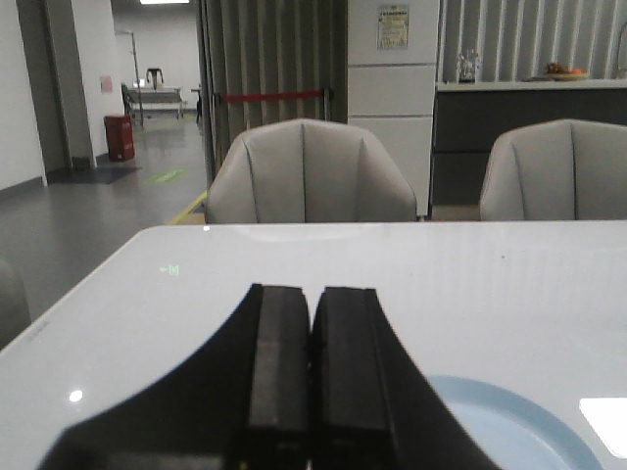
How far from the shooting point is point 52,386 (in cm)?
45.2

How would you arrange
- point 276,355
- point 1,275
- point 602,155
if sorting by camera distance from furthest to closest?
point 602,155 > point 1,275 > point 276,355

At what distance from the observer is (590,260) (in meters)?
0.722

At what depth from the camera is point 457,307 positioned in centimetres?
58.4

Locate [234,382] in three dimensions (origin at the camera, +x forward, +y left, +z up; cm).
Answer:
(7.9, 1.3, -2.8)

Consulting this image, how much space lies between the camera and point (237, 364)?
84mm

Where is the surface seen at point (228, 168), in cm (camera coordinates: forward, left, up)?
(111.9, 19.9, 10.3)

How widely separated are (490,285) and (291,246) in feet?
1.058

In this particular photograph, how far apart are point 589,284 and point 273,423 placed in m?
0.683

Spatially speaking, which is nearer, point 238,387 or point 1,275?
point 238,387

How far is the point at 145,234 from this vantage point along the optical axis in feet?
2.885

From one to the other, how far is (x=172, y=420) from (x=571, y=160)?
119.1 cm

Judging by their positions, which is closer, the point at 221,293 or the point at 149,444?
the point at 149,444

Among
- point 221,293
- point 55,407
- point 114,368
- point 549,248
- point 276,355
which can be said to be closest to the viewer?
point 276,355

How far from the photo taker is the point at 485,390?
409 mm

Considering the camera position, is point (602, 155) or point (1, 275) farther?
point (602, 155)

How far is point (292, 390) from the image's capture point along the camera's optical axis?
3.17 inches

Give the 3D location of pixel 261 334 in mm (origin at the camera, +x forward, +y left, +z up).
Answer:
(95, 10, -24)

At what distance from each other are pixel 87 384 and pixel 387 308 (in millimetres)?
332

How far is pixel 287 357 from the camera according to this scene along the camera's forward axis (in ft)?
0.291

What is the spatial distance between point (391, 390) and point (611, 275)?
713 millimetres

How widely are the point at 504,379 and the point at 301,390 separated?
42.7 cm

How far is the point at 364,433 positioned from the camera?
7.2 centimetres
